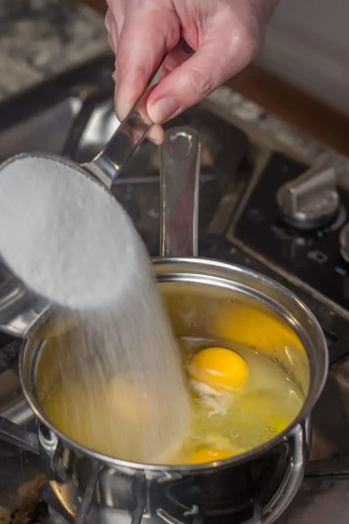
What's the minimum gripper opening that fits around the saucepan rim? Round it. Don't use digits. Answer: fifteen centimetres
